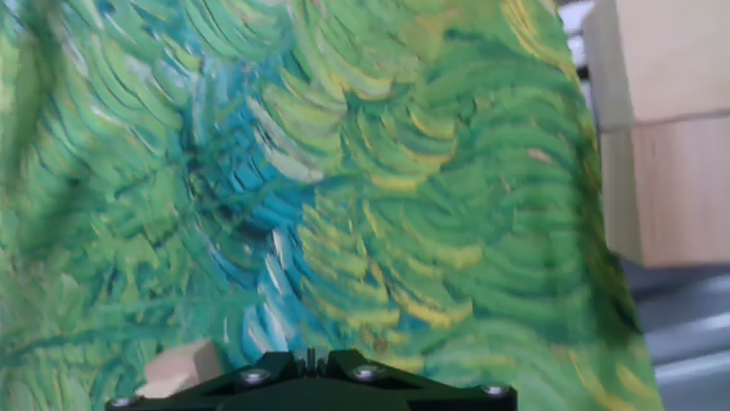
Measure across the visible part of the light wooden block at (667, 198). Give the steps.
True span ≈ 5.9 cm
Opposite edges: (665, 126), (669, 266)
Apparent span = sqrt((669 - 665)^2 + (266 - 126)^2) = 140 px
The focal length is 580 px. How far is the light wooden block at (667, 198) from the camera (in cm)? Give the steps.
Distance from the camera = focal length * true span / apparent span = 580 * 5.9 / 140 = 24.4 cm
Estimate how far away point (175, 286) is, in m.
0.350
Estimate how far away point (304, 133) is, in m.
0.328
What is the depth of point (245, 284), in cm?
34.2
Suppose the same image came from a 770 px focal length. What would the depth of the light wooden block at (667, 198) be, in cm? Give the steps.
Distance from the camera = focal length * true span / apparent span = 770 * 5.9 / 140 = 32.5 cm
